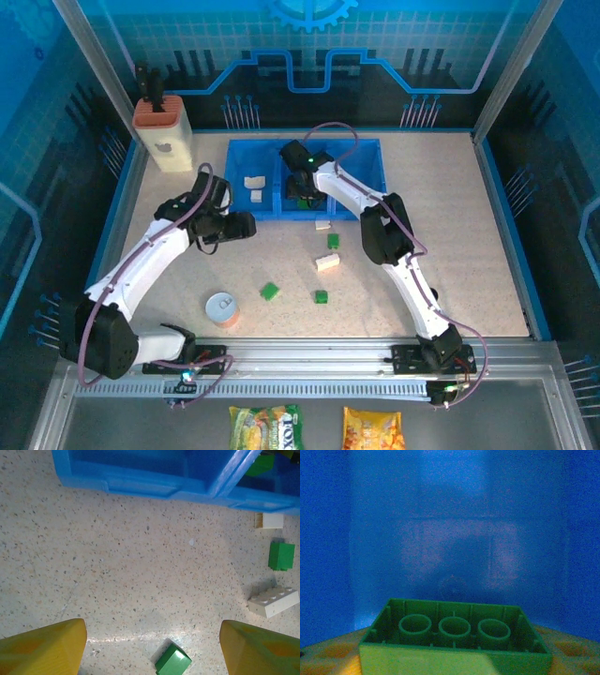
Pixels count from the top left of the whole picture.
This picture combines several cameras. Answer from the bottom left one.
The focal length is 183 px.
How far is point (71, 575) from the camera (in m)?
0.21
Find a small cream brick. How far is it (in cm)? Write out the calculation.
Position in the image: (270, 520)
Endpoints: (254, 521), (283, 521)
Size in pixels = 283 - 254 = 29 px
Actual size ≈ 4.1 cm
Distance from the camera = focal length * actual size / size in pixels = 183 * 4.1 / 29 = 25.9 cm
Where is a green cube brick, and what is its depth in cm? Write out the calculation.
Position in the image: (281, 555)
Endpoints: (269, 555), (293, 557)
Size in pixels = sqrt((293 - 269)^2 + (557 - 555)^2) = 24 px
Actual size ≈ 3.6 cm
Distance from the camera = focal length * actual size / size in pixels = 183 * 3.6 / 24 = 27.5 cm
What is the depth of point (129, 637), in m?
0.23
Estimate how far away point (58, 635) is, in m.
0.07
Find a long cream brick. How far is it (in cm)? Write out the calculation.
Position in the image: (272, 602)
Endpoints: (251, 611), (296, 589)
Size in pixels = sqrt((296 - 251)^2 + (611 - 589)^2) = 50 px
Actual size ≈ 7.1 cm
Distance from the camera = focal length * actual size / size in pixels = 183 * 7.1 / 50 = 26.0 cm
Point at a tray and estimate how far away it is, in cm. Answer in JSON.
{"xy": [141, 473], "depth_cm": 16.7}
